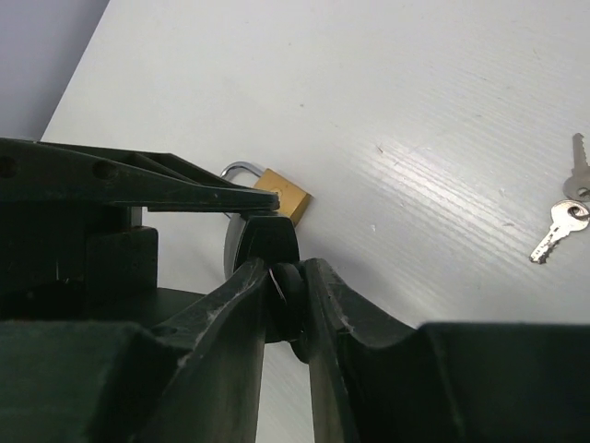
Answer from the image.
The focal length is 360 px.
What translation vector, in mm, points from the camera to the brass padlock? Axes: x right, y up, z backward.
(1, 17, -309)
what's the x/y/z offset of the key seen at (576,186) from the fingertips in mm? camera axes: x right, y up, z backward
(179, 38, -74)
